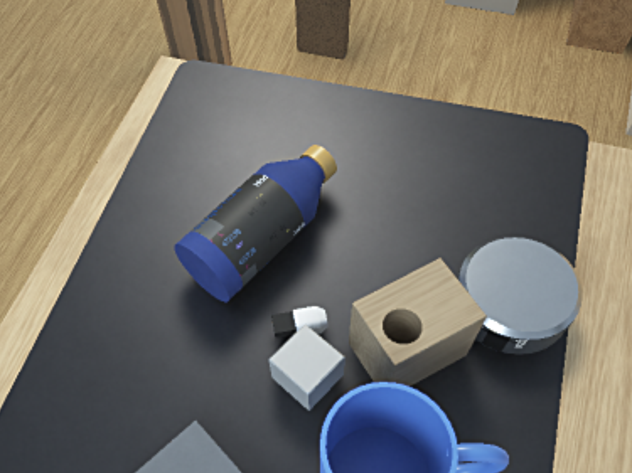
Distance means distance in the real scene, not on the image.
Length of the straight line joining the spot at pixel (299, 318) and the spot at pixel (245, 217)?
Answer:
8.5 centimeters
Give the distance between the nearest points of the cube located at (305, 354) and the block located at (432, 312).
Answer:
1.7 centimeters
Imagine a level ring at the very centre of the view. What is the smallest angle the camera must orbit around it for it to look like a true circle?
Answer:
33 deg
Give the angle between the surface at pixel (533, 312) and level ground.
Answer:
0 deg
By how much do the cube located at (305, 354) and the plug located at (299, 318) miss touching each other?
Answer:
0.4 centimeters
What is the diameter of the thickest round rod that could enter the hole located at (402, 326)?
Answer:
2.6 centimeters
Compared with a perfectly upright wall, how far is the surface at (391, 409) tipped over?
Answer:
0 deg
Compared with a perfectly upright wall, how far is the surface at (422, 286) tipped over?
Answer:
90 deg
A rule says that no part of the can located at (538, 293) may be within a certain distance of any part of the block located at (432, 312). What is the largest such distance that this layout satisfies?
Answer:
1.0 centimeters
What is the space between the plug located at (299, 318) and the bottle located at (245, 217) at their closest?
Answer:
3.2 centimeters
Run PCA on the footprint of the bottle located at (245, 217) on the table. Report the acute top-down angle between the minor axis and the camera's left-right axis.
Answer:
41 deg
